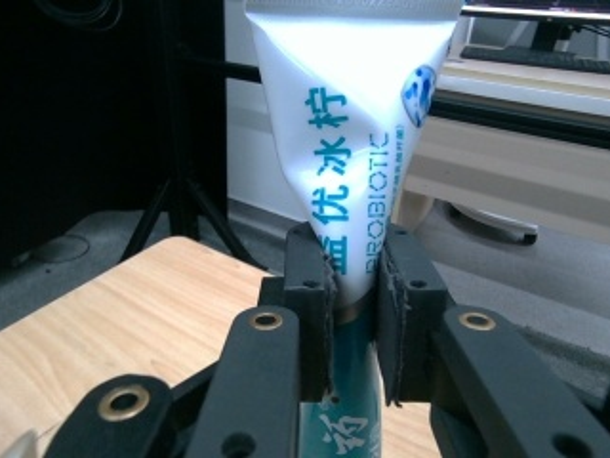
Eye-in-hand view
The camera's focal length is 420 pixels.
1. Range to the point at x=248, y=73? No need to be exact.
1.2 meters
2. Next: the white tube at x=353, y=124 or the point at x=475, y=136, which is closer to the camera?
The white tube at x=353, y=124
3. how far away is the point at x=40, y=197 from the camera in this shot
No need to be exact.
1.4 meters
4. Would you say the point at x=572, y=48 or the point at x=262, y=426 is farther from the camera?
The point at x=572, y=48
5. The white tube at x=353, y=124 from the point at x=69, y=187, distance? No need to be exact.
1.6 meters
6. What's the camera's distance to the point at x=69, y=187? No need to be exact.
1.4 meters
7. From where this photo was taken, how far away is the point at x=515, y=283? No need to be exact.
1.5 meters
